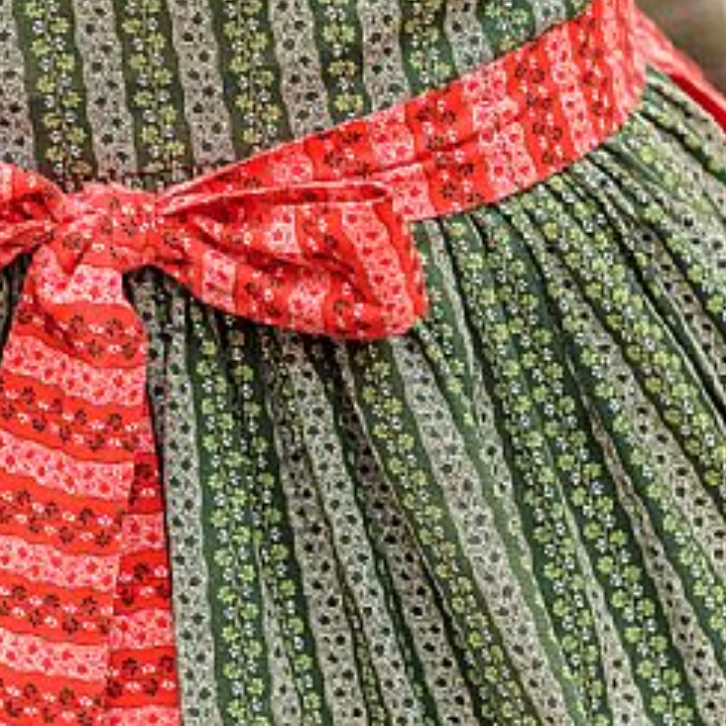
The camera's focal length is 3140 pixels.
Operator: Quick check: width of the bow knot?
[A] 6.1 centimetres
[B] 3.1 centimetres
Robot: B
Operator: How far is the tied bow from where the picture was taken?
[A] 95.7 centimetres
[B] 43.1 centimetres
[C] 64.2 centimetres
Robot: A
